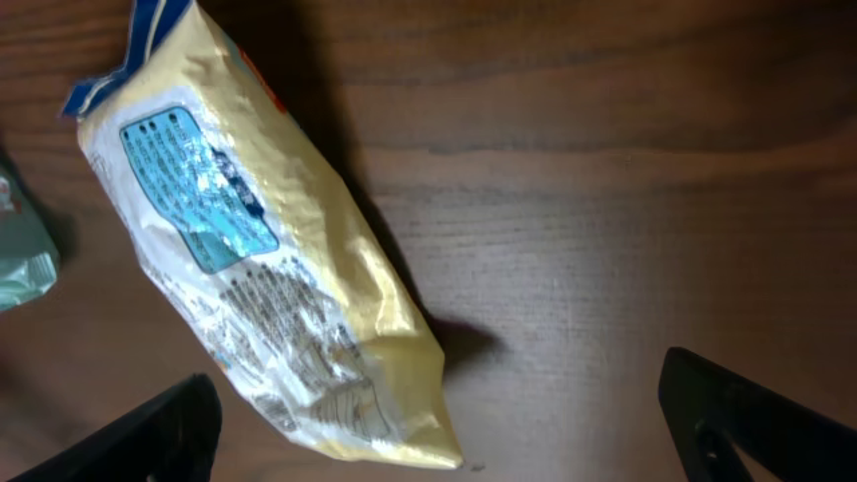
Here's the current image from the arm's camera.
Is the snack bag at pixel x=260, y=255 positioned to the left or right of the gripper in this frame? left
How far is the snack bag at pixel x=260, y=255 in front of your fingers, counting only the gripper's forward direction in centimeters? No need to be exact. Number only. 8
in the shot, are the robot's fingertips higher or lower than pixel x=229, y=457 higher
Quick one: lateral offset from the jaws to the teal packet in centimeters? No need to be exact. left by 23
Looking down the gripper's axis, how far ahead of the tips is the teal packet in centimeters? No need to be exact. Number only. 15
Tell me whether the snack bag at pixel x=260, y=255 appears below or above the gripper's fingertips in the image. above
